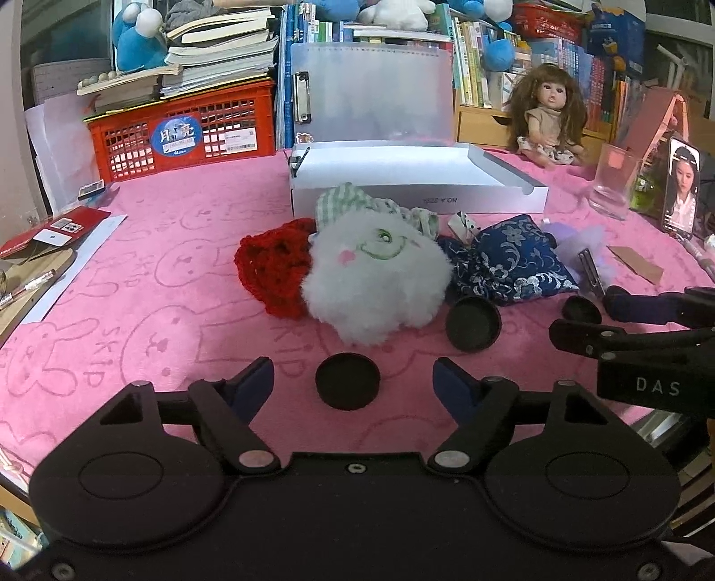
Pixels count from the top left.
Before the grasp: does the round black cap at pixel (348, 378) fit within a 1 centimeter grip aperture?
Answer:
no
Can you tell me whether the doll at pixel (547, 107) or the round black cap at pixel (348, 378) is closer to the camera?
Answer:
round black cap
